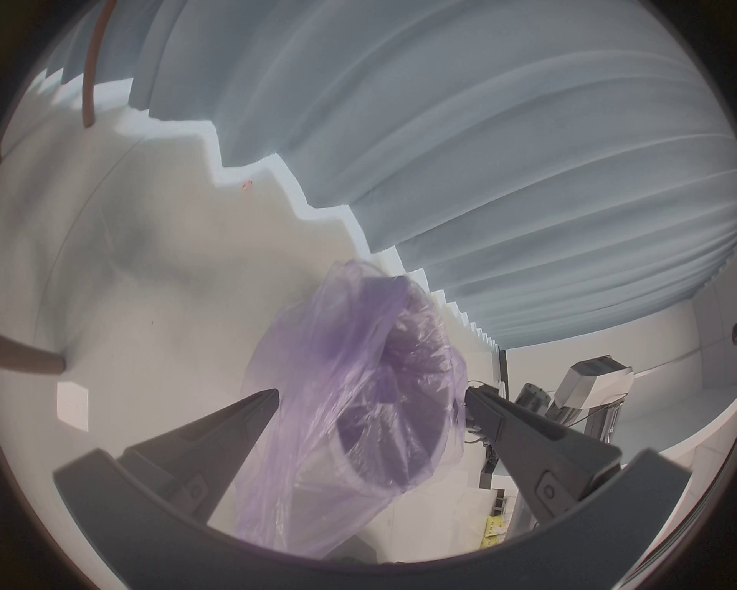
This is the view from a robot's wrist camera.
Prompt: Tell me: pixel (252, 376) or pixel (467, 206), which is nearer the camera?
Response: That would be pixel (252, 376).

Prompt: Tell me: pixel (218, 154) or pixel (462, 348), which is nearer the camera?
Response: That would be pixel (218, 154).

Prompt: Tell me: pixel (215, 321) or pixel (405, 148), which is nearer the camera?
Response: That would be pixel (215, 321).

